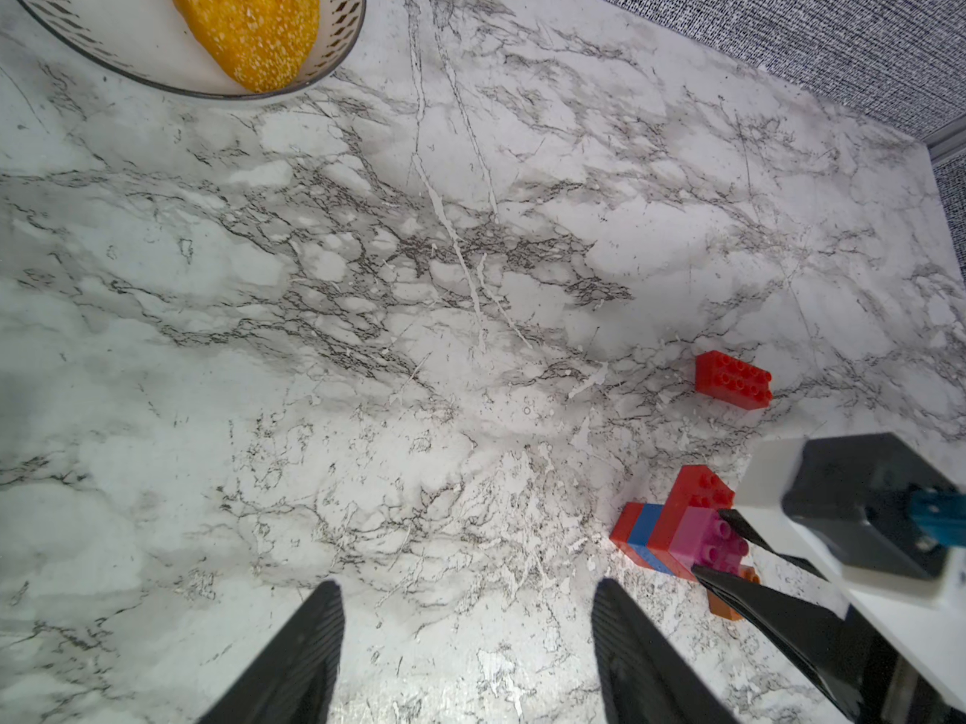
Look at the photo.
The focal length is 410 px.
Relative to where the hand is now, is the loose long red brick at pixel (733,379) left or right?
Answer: right
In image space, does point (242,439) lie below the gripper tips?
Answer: no
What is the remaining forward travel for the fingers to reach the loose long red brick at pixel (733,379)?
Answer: 23.8 cm
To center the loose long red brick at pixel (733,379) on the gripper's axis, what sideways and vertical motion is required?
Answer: 22.9 cm right and 7.3 cm down
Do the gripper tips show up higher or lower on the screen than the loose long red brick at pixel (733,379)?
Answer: lower
